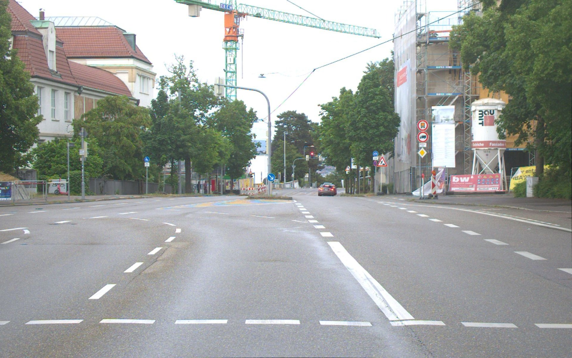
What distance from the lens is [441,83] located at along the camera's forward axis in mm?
77655

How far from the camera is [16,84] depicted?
59811 millimetres

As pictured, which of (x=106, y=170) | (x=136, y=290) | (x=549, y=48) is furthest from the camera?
(x=106, y=170)

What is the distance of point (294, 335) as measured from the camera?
359 inches

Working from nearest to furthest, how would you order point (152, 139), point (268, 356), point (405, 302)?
1. point (268, 356)
2. point (405, 302)
3. point (152, 139)

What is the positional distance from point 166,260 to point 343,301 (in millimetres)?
5528

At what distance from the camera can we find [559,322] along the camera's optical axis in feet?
33.5

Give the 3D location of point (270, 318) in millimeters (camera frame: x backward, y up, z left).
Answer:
(-10081, -1406, 134)

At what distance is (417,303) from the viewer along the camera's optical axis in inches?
447

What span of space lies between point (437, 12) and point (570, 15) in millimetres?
37313

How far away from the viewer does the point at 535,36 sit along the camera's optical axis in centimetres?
3992

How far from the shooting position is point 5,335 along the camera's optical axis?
913 cm

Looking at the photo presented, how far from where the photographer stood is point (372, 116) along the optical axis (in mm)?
75607

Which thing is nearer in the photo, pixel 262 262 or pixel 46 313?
pixel 46 313

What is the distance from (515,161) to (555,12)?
126 feet

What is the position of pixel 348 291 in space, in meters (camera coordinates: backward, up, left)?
(-12.39, -1.40, -0.78)

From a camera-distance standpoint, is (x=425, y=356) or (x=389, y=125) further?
(x=389, y=125)

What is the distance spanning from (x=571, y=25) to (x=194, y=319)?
33.9m

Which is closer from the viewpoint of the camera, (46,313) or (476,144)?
(46,313)

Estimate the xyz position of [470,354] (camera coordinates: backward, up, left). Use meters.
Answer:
(-8.39, -1.46, -1.53)

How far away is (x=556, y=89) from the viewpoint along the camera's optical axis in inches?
1519

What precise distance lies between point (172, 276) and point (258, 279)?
1.29 meters

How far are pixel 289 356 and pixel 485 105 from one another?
64.6 m
